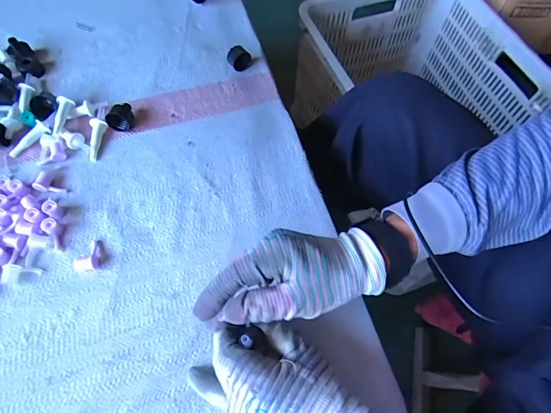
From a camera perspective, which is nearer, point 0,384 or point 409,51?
point 0,384

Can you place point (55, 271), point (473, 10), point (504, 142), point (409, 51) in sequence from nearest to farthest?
point (504, 142) → point (55, 271) → point (473, 10) → point (409, 51)

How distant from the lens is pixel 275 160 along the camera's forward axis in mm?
491

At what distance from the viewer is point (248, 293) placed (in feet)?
0.97

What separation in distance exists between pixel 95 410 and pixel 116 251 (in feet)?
0.52

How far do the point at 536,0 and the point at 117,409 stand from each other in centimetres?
120.9

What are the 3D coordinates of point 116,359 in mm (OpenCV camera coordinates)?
(-157, 151, 368)

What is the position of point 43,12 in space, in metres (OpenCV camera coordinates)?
(-0.394, -0.329, 0.635)

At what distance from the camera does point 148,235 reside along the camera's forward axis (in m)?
0.43

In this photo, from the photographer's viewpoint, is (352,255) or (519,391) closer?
(352,255)

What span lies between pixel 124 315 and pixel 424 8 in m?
1.04

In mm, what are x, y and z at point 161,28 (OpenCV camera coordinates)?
(-188, -294, 617)

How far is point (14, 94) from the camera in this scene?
0.51 metres

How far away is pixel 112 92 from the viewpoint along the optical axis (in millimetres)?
533

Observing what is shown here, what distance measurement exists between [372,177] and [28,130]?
467mm

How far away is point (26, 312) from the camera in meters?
0.39

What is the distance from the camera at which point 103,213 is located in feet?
1.46

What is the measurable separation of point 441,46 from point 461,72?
0.352 feet

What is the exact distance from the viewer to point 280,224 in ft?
1.46

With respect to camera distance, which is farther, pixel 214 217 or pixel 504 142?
pixel 214 217

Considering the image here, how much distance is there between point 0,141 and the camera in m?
0.47

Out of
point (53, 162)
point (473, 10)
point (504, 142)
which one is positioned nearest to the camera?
point (504, 142)

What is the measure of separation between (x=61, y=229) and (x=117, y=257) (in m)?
0.07
